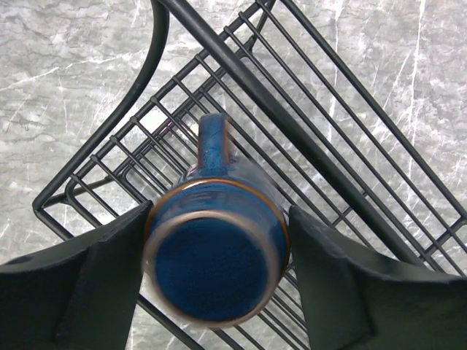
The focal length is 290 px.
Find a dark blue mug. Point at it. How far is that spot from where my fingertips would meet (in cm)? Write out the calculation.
Where the fingertips would meet: pixel (221, 210), depth ≈ 14.9 cm
Dark blue mug: pixel (217, 247), depth ≈ 10.7 cm
Ahead = object depth - fingertip depth = 10.7 - 14.9 = -4.2 cm
Right of the fingertips ≈ 0.0 cm
Down from the fingertips ≈ 0.9 cm
Total distance = sqrt(ahead^2 + right^2 + down^2) = sqrt((-4.2)^2 + 0.0^2 + 0.9^2) = 4.3 cm
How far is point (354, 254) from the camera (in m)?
0.083
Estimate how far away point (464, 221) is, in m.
0.209
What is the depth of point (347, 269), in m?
0.073
